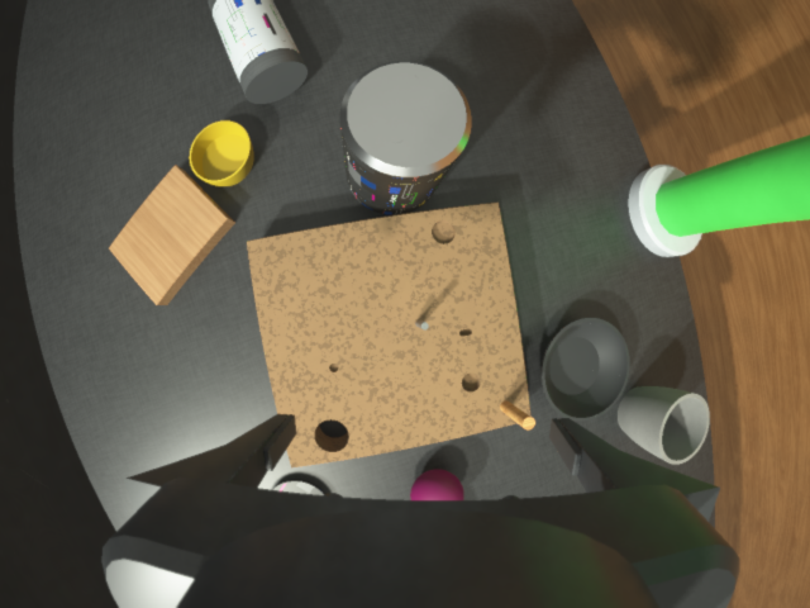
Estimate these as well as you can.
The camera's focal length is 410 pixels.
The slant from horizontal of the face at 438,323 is 0°.
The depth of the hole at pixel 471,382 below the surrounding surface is 0.3 inches.
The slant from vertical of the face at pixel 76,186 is 90°.
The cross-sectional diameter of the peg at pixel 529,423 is 0.3 inches.
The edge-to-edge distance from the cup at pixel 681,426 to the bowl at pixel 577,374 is 0.7 inches.
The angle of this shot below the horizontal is 84°.
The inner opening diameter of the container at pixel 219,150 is 1.9 inches.
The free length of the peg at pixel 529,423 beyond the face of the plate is 1.8 inches.
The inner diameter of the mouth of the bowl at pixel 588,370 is 3.2 inches.
